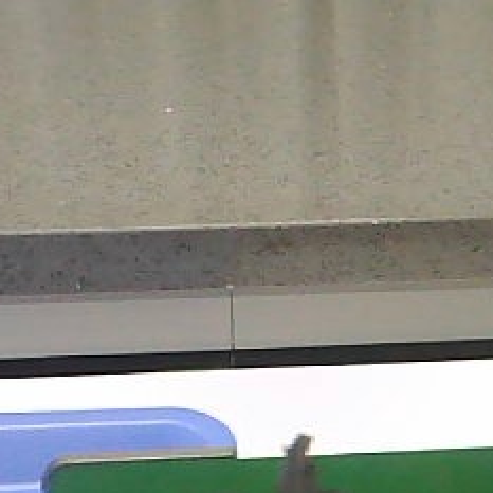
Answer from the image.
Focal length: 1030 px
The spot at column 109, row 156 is 0.0cm above the counter.
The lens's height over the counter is 24.5cm.
